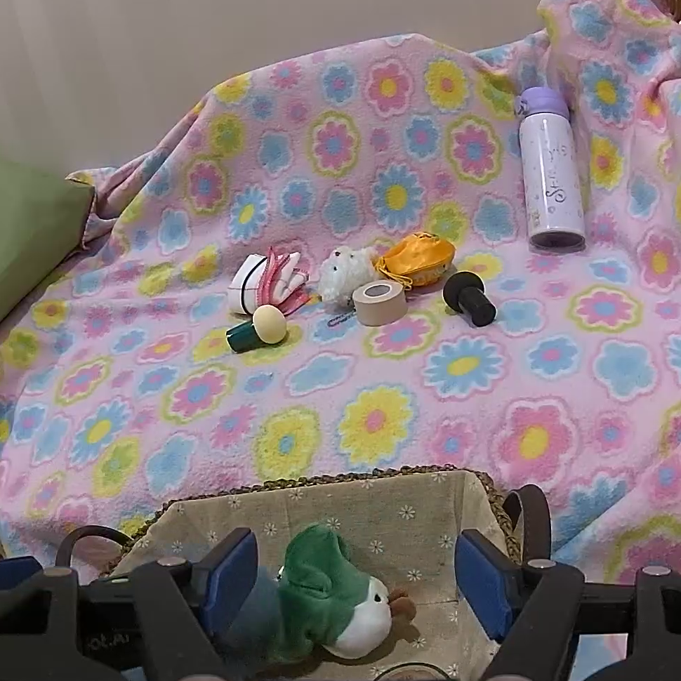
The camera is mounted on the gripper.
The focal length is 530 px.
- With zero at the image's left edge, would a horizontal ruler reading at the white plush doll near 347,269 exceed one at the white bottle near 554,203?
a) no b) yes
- a
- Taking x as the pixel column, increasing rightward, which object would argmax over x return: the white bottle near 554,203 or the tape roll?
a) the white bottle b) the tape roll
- a
